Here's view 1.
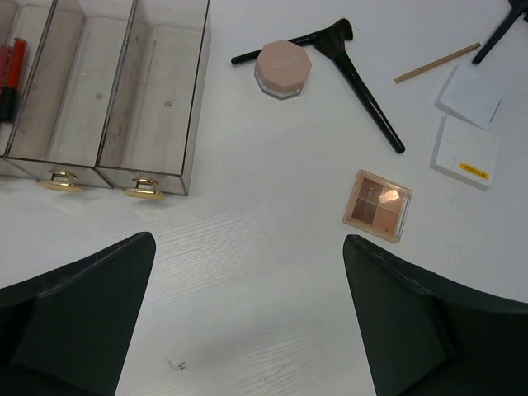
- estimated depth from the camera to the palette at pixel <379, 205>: 374 mm
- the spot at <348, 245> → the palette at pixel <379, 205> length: 251 mm
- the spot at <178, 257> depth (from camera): 338 mm
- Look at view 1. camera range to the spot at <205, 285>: 334 mm
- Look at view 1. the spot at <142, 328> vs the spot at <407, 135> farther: The spot at <407, 135>
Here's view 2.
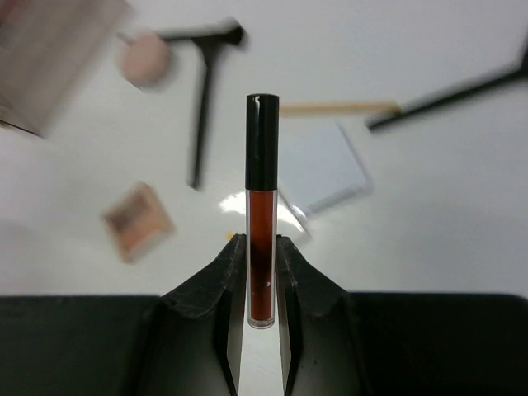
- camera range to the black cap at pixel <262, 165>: 139 mm
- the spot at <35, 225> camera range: 416 mm
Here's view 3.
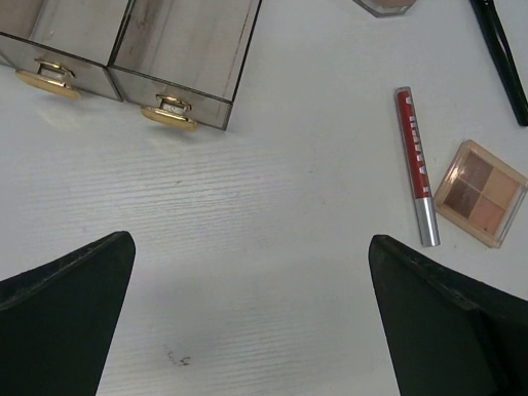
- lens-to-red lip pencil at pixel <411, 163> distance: 324 mm
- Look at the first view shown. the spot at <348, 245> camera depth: 144 mm
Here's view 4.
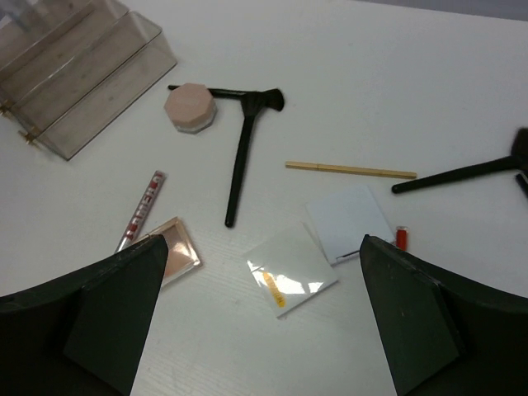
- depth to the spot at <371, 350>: 311 mm
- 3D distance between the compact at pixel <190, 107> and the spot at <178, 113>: 18 mm
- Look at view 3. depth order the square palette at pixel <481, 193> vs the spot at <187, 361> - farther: The square palette at pixel <481, 193>
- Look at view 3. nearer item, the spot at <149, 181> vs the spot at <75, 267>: The spot at <75, 267>
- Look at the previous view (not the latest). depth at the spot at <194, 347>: 290 mm
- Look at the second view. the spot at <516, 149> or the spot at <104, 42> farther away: The spot at <104, 42>
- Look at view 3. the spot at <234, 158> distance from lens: 309 mm
